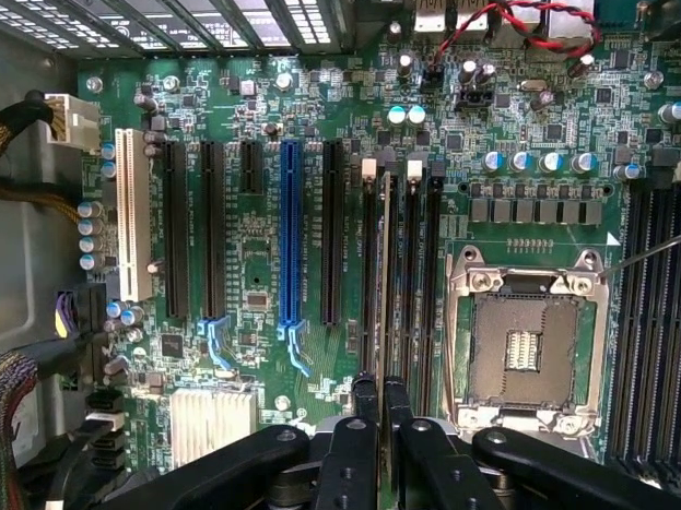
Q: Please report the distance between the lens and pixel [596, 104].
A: 198 mm
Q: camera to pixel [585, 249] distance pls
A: 204 mm
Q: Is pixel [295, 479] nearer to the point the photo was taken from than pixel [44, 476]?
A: yep
